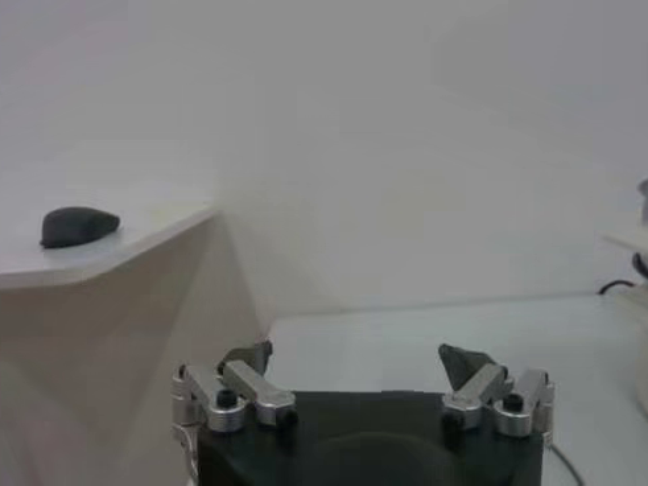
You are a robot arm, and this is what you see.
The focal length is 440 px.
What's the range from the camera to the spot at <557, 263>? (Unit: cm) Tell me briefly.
Its depth is about 69.7cm.
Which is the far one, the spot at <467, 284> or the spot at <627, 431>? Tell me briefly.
It would be the spot at <467, 284>.
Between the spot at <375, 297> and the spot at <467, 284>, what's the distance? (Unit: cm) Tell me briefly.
15.6cm or so.
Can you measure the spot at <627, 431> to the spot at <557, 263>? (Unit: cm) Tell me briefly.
The distance is about 34.8cm.
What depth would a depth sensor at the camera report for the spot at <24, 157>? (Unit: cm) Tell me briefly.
About 71.8cm from the camera.
